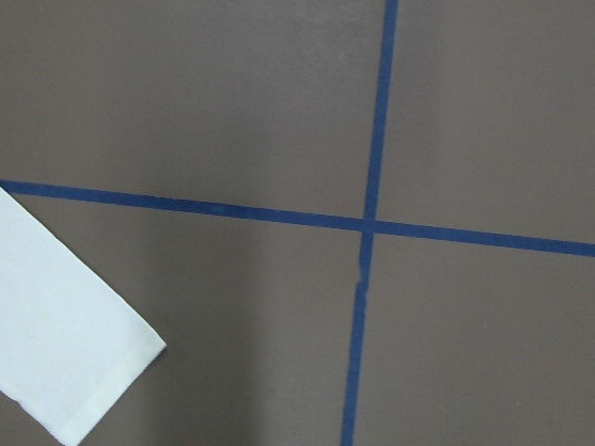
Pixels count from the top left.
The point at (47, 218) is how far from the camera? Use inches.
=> 15.5 in.
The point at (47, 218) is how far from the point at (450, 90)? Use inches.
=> 13.3 in.
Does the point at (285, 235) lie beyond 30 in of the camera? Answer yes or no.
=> No.
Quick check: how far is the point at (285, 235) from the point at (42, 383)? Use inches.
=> 9.0 in.
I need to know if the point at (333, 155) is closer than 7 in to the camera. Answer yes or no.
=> No.
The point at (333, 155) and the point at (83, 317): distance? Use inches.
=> 9.4 in.
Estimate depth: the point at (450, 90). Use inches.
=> 15.6 in.
